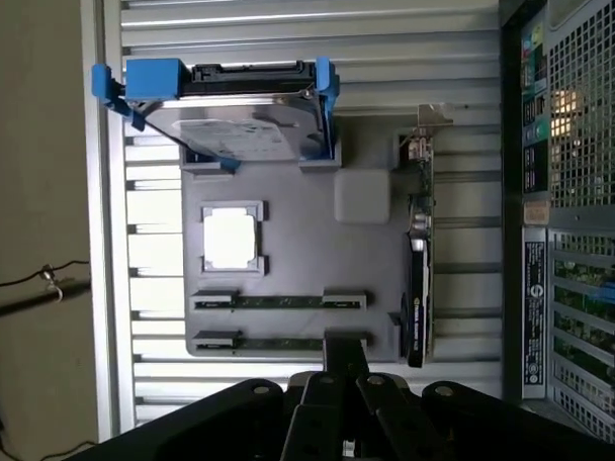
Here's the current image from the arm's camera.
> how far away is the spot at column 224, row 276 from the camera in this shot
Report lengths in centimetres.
33.9 centimetres.
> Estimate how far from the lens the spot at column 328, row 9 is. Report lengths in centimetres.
34.7 centimetres.
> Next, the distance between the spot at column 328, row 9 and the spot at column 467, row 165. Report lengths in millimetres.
181 millimetres.
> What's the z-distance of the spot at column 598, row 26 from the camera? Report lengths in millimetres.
225 millimetres.
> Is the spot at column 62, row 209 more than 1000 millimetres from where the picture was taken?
Yes.
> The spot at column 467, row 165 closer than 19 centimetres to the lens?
No.
